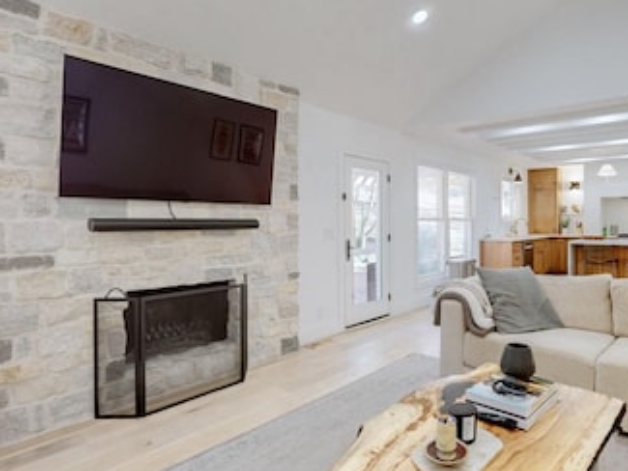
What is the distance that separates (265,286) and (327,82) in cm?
201

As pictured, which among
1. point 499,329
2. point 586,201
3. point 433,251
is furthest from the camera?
point 586,201

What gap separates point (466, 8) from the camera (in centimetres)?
393

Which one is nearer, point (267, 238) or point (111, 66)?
point (111, 66)

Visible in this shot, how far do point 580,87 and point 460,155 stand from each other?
9.78 feet

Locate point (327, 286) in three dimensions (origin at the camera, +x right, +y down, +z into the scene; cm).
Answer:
(19, 53, 486)

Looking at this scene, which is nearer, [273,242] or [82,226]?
[82,226]

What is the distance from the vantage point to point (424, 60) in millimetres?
4470

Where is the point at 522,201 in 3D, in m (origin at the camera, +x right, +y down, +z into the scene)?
(4.57, -0.74, 9.11)

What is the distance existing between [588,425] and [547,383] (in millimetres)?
314

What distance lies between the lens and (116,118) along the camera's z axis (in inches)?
124

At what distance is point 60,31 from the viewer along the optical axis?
307cm

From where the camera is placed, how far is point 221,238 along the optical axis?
3.93 metres

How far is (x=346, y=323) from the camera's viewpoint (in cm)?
508

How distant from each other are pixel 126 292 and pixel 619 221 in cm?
897

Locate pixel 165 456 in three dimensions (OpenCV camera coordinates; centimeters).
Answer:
(-75, 117, 268)

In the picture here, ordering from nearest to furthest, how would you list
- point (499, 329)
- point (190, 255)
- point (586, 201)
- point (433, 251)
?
point (499, 329)
point (190, 255)
point (433, 251)
point (586, 201)

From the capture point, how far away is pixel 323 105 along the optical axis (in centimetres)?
470

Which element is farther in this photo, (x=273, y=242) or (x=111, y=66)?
(x=273, y=242)

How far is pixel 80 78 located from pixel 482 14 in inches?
132

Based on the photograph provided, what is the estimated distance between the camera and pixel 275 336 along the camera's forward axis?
168 inches

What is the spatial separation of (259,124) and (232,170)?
46 cm

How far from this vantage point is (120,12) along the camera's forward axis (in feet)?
10.4
